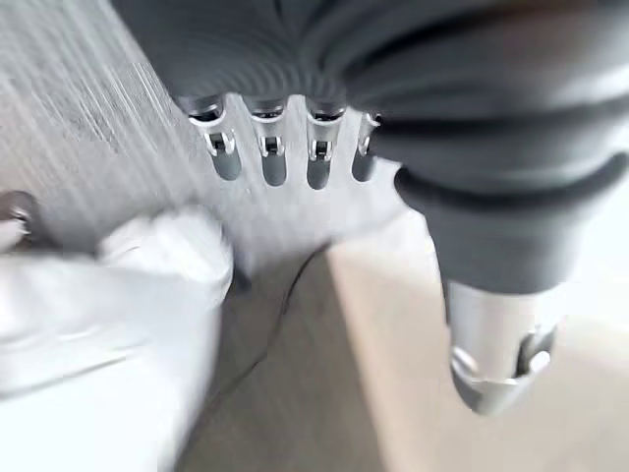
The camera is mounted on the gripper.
Question: Estimate the distance from the camera to the point at (233, 86).
Answer: ~7.8 cm

Question: Estimate the distance from the camera to the point at (169, 51).
Answer: ~6.9 cm

Question: Estimate the distance from the camera to the point at (187, 28).
Answer: ~6.1 cm

Question: Estimate the distance from the camera to the point at (25, 60).
Answer: ~46.9 cm

Question: Estimate the distance from the camera to the point at (481, 349).
Answer: ~7.2 cm

Question: Estimate the distance from the camera to the point at (90, 139).
Answer: ~52.5 cm

Question: How far does the point at (223, 219) lie from the point of view of this shot?
Answer: ~62.1 cm

Question: Find the real distance, not the image one, between the point at (25, 60) and the point at (169, 51).
Answer: ~63.9 cm

